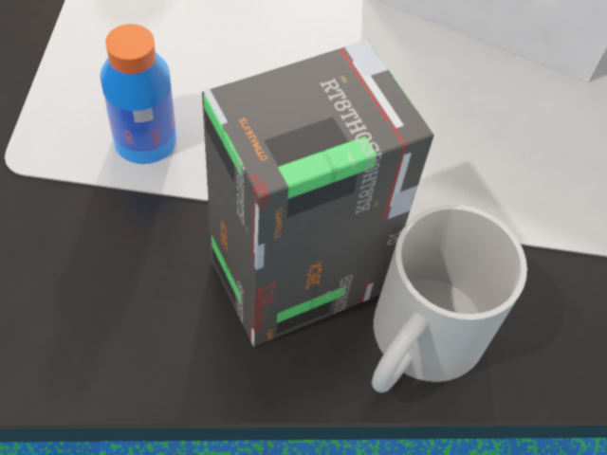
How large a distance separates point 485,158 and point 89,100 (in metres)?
0.293

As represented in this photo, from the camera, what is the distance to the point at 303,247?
43.6 cm

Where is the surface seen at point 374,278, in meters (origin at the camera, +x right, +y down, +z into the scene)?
(0.044, 0.031, 0.514)

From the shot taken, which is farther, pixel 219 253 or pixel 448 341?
pixel 219 253

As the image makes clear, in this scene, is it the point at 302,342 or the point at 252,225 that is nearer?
the point at 252,225

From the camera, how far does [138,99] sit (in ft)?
1.728

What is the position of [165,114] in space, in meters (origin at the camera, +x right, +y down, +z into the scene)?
(-0.092, -0.075, 0.553)

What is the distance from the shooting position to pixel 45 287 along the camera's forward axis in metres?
0.531

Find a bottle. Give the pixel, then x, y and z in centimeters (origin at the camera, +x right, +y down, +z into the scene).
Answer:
(137, 96), at (-10.5, -8.3, 52.6)

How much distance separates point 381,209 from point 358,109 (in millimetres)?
62

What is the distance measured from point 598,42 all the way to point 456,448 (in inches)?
26.78

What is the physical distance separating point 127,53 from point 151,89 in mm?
29

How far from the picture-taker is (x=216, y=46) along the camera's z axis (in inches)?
25.49

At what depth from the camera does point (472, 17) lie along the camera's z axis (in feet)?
2.148

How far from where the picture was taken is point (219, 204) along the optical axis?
1.512 ft

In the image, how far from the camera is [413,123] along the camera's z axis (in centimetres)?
40.3

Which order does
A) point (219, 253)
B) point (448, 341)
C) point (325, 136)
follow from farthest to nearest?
point (219, 253) → point (448, 341) → point (325, 136)

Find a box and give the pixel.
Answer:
(309, 185)

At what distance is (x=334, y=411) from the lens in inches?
19.68
